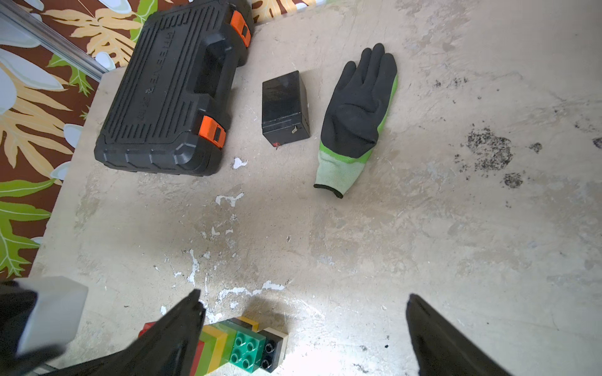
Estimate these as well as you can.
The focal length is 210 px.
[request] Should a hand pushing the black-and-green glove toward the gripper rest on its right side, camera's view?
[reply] Yes.
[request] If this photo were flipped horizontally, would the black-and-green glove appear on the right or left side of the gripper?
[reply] Left.
